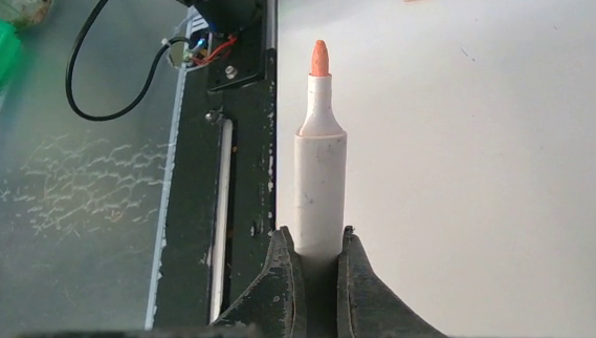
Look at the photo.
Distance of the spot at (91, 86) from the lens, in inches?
approximately 25.1 in

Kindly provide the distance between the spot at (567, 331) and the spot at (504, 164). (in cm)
approximately 12.9 cm

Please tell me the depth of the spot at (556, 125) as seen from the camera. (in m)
approximately 0.340 m

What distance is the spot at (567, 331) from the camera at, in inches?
approximately 10.8 in

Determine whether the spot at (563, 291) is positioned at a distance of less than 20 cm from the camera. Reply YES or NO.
NO

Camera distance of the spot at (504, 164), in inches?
approximately 13.5 in

